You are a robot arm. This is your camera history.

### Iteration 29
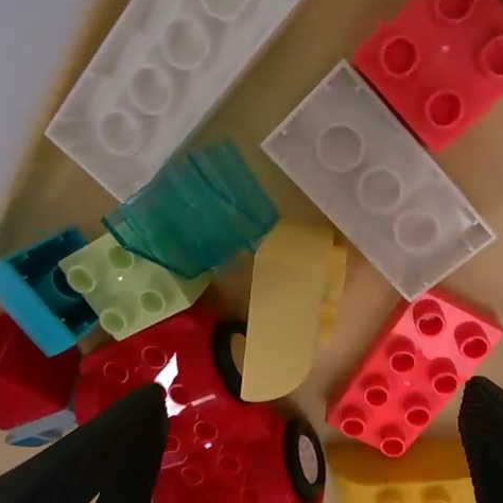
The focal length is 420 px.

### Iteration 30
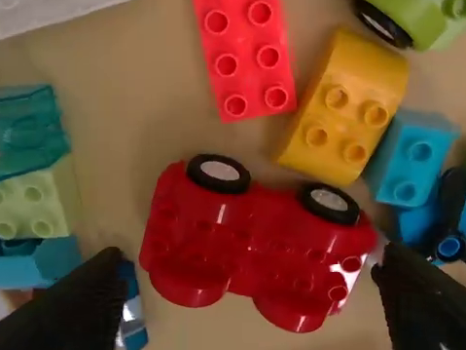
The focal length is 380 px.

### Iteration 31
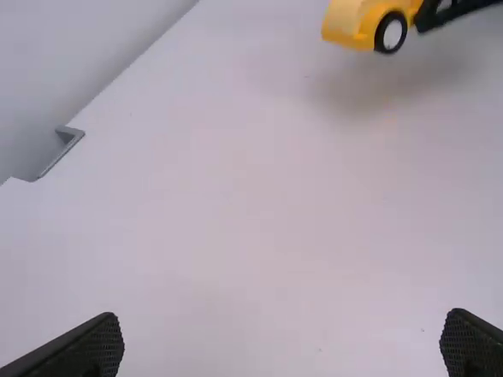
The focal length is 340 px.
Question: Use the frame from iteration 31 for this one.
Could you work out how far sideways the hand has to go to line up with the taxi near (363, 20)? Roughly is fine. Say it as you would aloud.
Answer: right: five centimetres

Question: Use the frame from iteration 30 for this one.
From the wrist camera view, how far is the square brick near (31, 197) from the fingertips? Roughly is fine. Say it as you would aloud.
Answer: twelve centimetres

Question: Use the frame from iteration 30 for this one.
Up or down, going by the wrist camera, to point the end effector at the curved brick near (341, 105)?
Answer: up

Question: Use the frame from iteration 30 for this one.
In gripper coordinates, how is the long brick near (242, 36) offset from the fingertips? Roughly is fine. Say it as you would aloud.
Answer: left: zero centimetres; up: four centimetres; forward: seven centimetres

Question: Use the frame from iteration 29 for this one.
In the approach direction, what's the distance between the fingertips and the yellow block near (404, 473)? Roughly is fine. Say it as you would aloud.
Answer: three centimetres

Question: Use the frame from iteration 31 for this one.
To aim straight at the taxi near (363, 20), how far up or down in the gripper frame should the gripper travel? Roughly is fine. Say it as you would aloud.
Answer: up: nine centimetres

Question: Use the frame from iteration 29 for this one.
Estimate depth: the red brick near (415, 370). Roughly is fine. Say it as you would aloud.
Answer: fourteen centimetres

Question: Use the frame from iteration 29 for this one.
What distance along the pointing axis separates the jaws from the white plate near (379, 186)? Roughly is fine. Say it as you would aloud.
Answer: four centimetres

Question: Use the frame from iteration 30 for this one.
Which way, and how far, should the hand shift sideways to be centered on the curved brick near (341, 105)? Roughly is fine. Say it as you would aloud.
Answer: right: three centimetres

